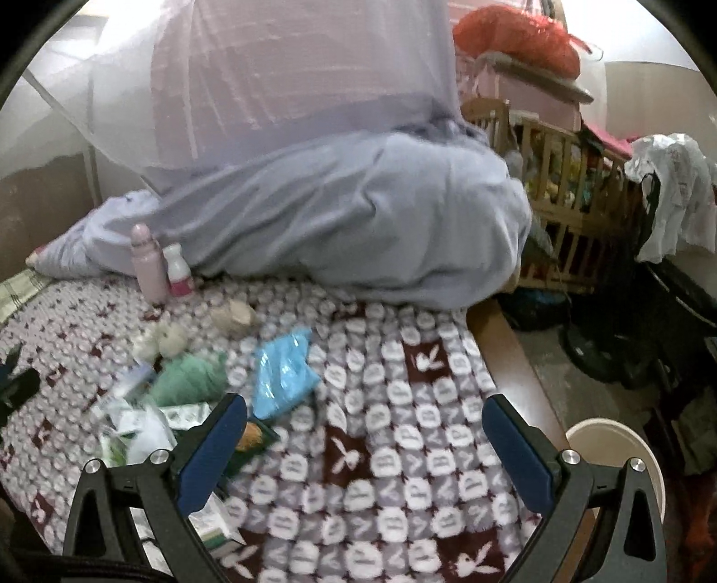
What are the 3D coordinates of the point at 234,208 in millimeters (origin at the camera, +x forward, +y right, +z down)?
(423, -207, -143)

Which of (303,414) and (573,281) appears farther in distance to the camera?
(573,281)

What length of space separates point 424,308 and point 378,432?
0.191 meters

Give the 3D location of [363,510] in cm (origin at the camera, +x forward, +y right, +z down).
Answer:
(16.1, 0.4, 16.2)

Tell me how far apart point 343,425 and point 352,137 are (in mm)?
470

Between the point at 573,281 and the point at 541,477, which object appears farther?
the point at 573,281

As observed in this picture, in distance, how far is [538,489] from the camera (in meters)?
0.053

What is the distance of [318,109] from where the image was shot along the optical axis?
473 mm

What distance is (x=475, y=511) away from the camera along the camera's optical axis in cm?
15.1

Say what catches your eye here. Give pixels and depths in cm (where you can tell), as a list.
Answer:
- wooden crib [553, 178]: 73.6 cm
- cream bin [616, 454]
- blue packet [283, 373]: 28.2 cm

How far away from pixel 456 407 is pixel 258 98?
60.5 centimetres

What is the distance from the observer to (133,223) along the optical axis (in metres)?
0.495

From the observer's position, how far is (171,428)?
0.194m

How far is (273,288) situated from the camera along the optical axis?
0.476 meters

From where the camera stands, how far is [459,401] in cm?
25.3

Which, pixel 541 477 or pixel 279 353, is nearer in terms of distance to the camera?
pixel 541 477

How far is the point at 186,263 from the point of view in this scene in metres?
0.472

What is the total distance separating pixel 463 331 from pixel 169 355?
16.03 inches
